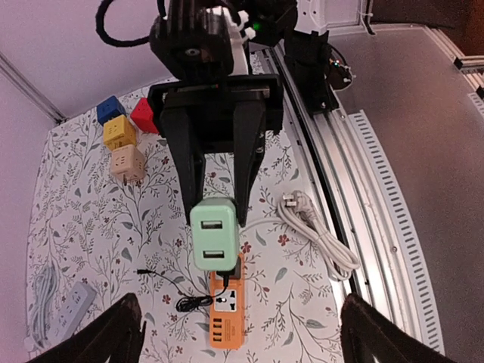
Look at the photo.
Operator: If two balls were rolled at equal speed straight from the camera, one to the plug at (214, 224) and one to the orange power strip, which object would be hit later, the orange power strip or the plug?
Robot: The orange power strip.
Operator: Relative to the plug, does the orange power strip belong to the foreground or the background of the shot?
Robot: The background.
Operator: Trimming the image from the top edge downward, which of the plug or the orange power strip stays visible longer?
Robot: The orange power strip.
